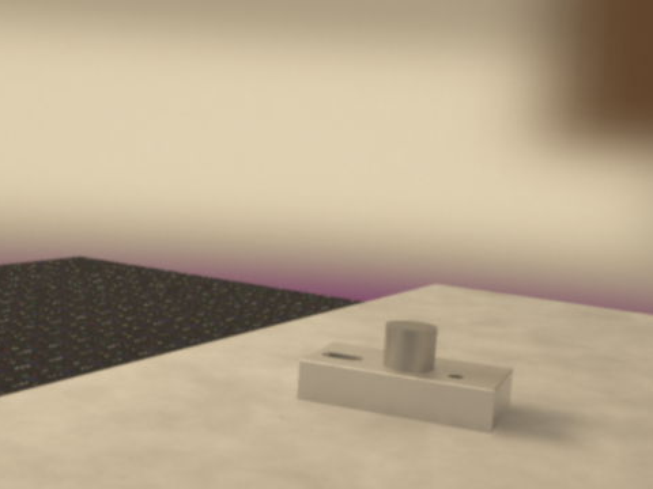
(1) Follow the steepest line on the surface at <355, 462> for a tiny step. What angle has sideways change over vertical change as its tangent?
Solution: About 90°
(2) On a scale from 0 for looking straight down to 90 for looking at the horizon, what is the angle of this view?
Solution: About 84°
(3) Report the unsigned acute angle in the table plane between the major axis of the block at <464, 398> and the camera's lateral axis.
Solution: About 20°
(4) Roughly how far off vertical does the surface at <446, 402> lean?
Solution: About 0°
